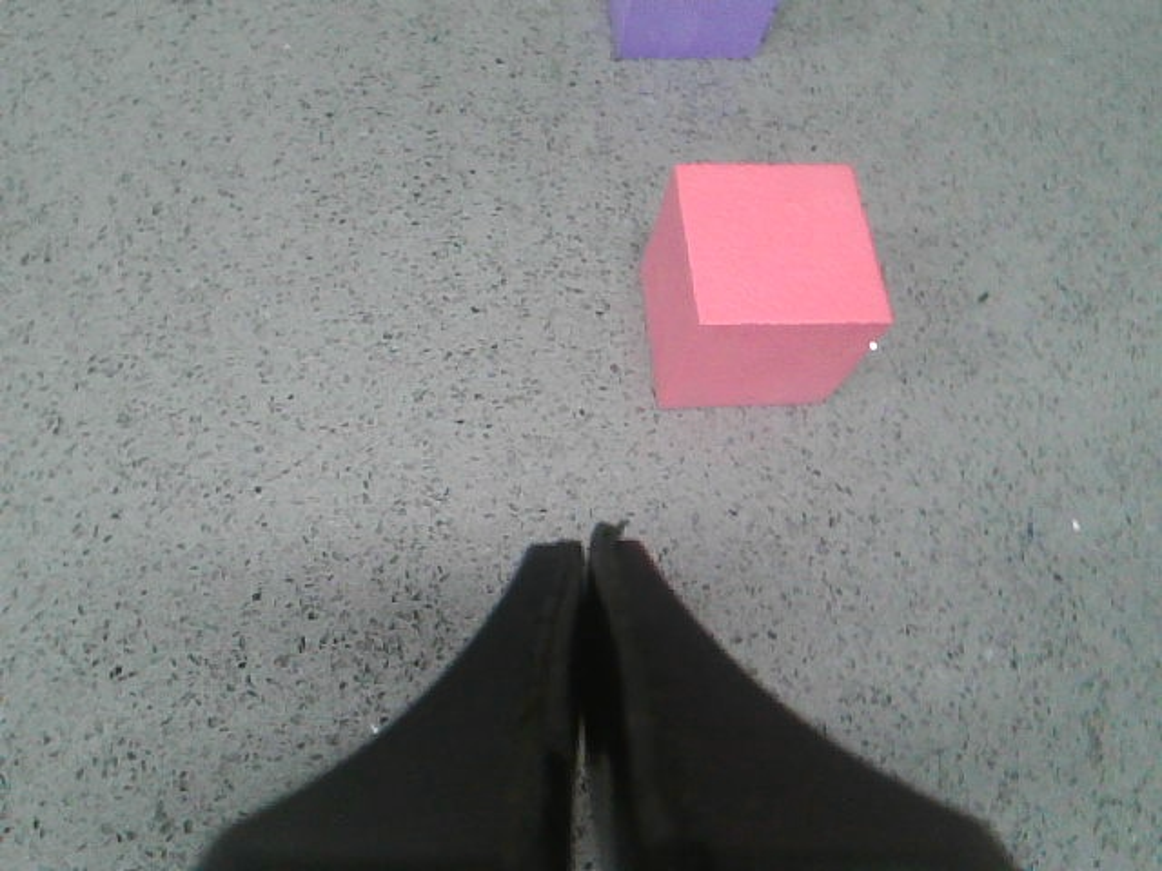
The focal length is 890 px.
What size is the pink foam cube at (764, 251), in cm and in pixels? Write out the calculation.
Actual span ≈ 7.8 cm
Opposite edges: (762, 165), (769, 403)
Apparent span = √((769 − 762)² + (403 − 165)²) = 238 px
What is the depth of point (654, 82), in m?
0.37
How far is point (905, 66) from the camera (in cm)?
39.3
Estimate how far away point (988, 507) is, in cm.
30.4
